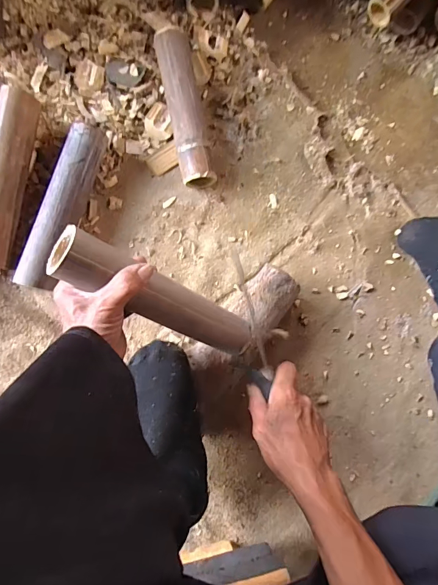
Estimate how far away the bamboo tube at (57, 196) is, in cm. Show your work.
Edges: (94, 127), (32, 287)
Real span ≈ 26.8 cm
Apparent span = √((94 − 32)² + (287 − 127)²) = 172 px
Focal length ≈ 360 px
Depth = focal length × real span ÷ apparent span = 360 × 26.8 ÷ 172 = 56.1 cm
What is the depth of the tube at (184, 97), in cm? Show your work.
Edges: (168, 27), (201, 187)
Real span ≈ 27.7 cm
Apparent span = √((201 − 168)² + (187 − 27)²) = 163 px
Depth = focal length × real span ÷ apparent span = 360 × 27.7 ÷ 163 = 61.2 cm
